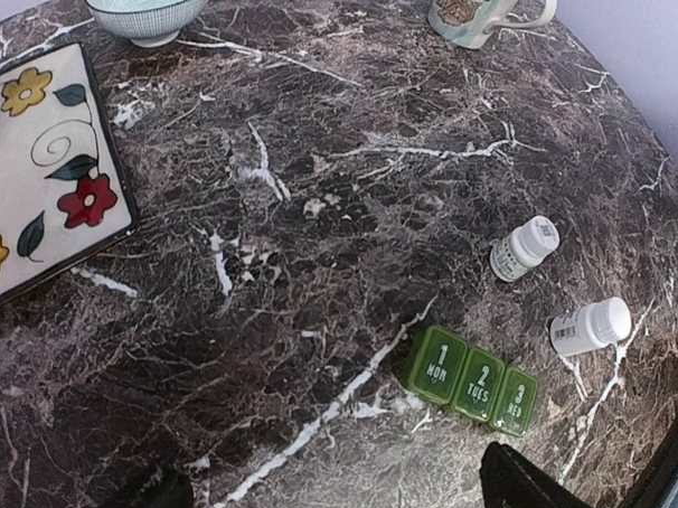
<question>If someone blew on the cream mug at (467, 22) from the side facing away from the middle of the photo, which way would it drift in the image, right or left?</question>
<answer>left</answer>
<question>Which side of centre, left or right, is the only one the cream mug is absent from?</question>
<answer>left</answer>
<question>Assuming the small white bottle at (599, 325) and the cream mug were identical in real size, which would cover fewer pixels, the small white bottle at (599, 325) or the cream mug?</question>
<answer>the cream mug</answer>
<question>If the camera's view of one object were obstructed by the other after lining them up, which would be getting obstructed, the small white bottle at (599, 325) or the cream mug?</question>
<answer>the cream mug</answer>
